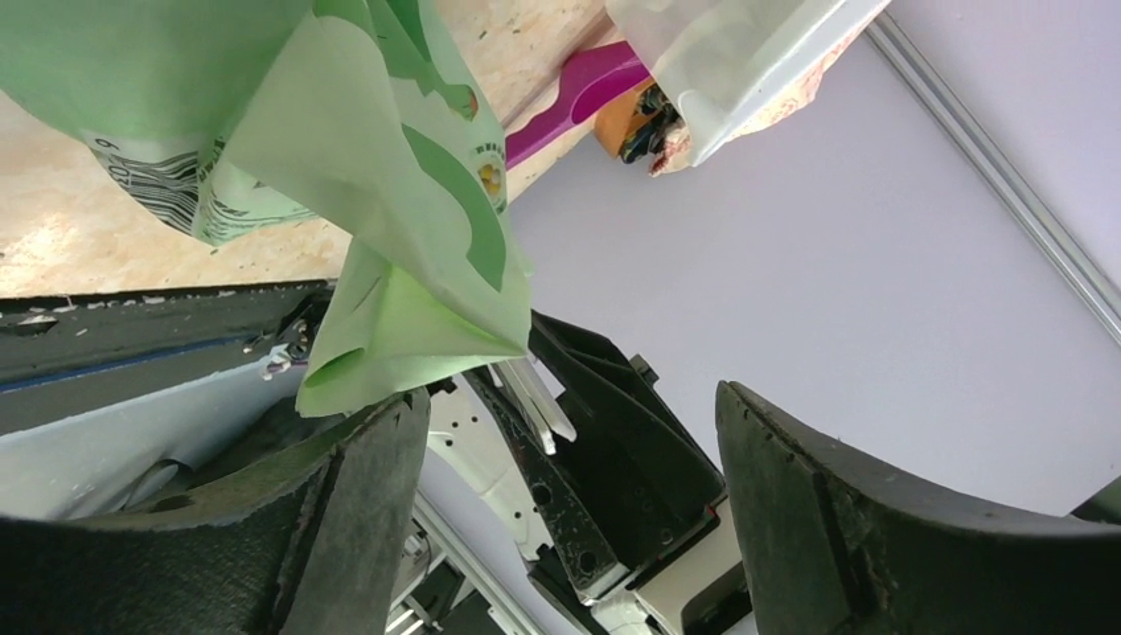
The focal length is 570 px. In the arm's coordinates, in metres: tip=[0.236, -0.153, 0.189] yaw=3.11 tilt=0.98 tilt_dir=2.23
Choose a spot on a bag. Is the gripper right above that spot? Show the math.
Bag: pixel (262, 111)
Where the gripper would land: (237, 35)
Offset right in the picture ≈ -0.006 m (measured in the arm's xy plane; from this camera angle, the point appears right of the landing spot)
Offset up in the picture ≈ 0.022 m (measured in the arm's xy plane; from this camera angle, the point appears below the landing spot)
Picture right, in the arm's axes = (cos(yaw), sin(yaw)) = (cos(3.11), sin(3.11)) = (-1.000, 0.032)
Picture up, in the arm's axes = (-sin(yaw), cos(yaw)) = (-0.032, -1.000)
Move = offset right × picture right + offset up × picture up = -0.006 × (-1.000, 0.032) + 0.022 × (-0.032, -1.000) = (0.005, -0.022) m
Goal = tip + move = (0.236, -0.153) + (0.005, -0.022) = (0.241, -0.175) m
Length of the move = √(0.005² + (-0.022)²) = 0.023 m
Lined up (within 0.02 m)? 0.023 ≥ 0.02, so no
